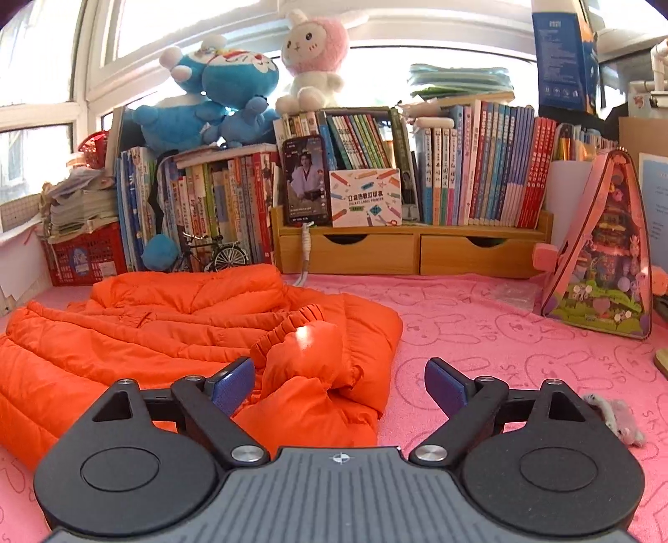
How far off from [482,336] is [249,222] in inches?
17.76

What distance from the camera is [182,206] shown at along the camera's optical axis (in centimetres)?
56.1

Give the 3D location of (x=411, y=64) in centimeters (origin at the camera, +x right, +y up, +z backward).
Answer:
(13.9, 44.0, -49.0)

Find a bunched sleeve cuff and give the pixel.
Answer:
[309, 347]

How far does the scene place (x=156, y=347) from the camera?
0.213 metres

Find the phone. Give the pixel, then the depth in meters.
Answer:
(304, 181), 0.528 meters

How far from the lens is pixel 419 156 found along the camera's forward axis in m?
0.490

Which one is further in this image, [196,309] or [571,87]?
[571,87]

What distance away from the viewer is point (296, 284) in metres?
0.489

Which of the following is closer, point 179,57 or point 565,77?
point 565,77

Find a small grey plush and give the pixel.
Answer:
(618, 418)

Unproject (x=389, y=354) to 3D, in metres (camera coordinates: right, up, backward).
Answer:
(0.042, -0.058, -0.266)

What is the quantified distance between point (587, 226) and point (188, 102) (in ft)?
2.310

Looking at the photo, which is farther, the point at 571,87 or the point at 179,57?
the point at 179,57

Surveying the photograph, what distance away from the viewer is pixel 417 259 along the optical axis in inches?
20.07

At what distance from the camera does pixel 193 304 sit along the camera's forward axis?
28.2 centimetres

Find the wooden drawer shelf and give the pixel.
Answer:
(413, 251)

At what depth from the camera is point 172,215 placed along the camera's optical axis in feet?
1.854

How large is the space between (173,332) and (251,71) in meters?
0.481

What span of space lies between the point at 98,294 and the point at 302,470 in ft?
1.241

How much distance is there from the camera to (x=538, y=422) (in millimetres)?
62
